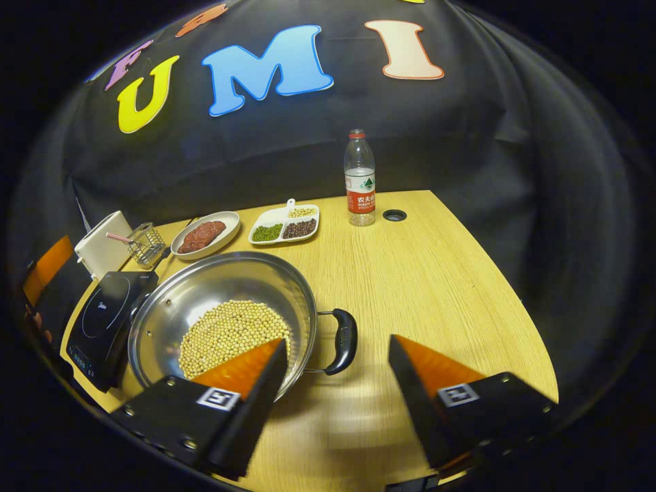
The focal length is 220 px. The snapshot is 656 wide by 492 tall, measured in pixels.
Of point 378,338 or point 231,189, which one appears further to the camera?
point 231,189

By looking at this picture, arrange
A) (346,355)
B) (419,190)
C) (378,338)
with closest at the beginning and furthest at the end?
1. (346,355)
2. (378,338)
3. (419,190)

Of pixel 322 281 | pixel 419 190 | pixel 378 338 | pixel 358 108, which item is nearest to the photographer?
pixel 378 338

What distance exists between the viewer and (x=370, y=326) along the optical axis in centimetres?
25.9

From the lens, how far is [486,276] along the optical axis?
28.7 centimetres

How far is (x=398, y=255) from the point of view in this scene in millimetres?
370

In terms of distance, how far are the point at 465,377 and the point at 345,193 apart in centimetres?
59.0

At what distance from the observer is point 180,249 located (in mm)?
474

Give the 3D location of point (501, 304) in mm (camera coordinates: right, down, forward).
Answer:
(250, 94, 235)

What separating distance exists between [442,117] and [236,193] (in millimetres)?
648

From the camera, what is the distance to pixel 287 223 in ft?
1.661

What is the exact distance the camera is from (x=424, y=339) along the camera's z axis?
8.92 inches

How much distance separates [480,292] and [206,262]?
435 millimetres

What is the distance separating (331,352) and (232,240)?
39.8cm

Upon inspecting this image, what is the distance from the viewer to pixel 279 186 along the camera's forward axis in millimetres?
604

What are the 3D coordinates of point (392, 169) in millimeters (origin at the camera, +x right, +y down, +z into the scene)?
(176, -239, 555)

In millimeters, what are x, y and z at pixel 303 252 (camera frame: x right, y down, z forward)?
(-47, 14, 423)

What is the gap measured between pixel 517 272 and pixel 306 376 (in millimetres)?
765

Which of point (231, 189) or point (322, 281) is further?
point (231, 189)

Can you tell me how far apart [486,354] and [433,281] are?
153mm

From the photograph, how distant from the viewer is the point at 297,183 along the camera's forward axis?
59.8cm

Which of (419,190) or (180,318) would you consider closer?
(180,318)

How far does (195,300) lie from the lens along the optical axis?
30.1 centimetres
